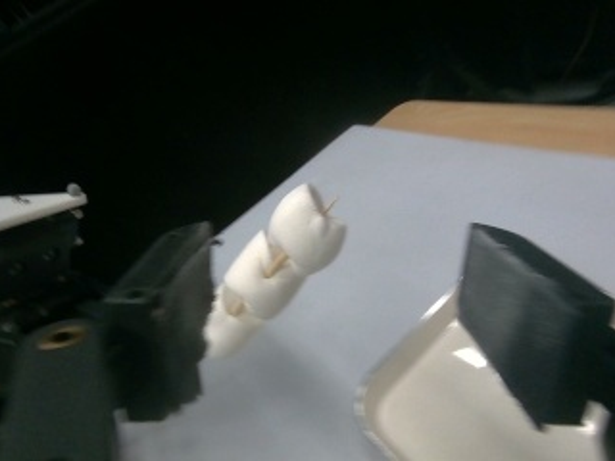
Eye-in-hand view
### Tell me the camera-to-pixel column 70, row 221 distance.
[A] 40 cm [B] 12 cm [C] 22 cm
C

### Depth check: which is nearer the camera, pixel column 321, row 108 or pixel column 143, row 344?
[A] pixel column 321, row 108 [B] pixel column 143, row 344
B

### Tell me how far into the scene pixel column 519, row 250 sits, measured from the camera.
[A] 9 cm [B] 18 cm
A

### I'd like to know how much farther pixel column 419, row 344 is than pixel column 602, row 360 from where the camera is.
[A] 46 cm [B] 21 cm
B

